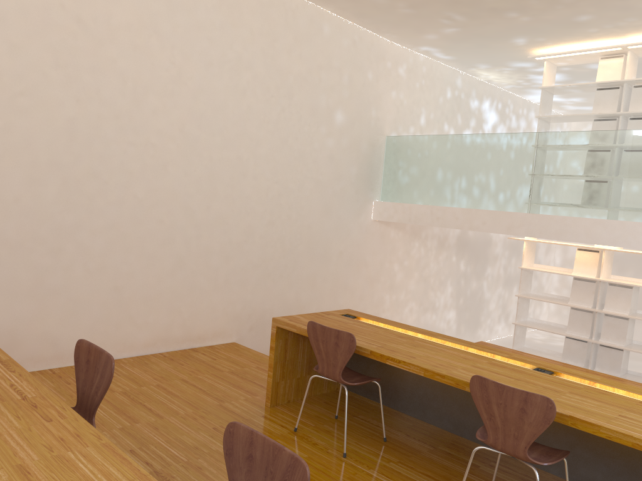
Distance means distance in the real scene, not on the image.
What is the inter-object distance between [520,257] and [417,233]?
3008 millimetres

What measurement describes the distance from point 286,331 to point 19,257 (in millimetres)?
1944

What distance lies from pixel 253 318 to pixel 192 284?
808 mm

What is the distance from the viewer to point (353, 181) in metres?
6.21

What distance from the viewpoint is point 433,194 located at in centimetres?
605

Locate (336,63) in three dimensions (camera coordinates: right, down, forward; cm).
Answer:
(17, -186, 583)

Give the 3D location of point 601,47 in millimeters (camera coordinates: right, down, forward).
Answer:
(2890, -1986, 5727)

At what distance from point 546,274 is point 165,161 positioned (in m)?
7.85

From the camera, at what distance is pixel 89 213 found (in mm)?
4191

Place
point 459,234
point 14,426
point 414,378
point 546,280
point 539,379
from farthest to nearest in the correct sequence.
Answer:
point 546,280 > point 459,234 > point 414,378 > point 539,379 > point 14,426

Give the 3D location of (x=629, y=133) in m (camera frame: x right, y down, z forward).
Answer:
(2.59, -0.90, 4.68)

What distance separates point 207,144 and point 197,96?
41 centimetres

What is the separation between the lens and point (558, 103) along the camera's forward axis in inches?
352

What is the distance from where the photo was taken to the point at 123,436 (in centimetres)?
311

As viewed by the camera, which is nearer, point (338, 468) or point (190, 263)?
point (338, 468)

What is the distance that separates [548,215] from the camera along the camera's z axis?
5.04 metres

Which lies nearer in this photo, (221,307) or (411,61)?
(221,307)

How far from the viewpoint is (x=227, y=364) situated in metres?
4.57

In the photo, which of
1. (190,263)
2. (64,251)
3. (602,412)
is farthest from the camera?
(190,263)

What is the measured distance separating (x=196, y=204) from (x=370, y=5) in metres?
2.61

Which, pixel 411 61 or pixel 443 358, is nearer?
pixel 443 358

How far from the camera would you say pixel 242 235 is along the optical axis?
522 cm

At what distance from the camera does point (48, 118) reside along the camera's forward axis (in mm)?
3913
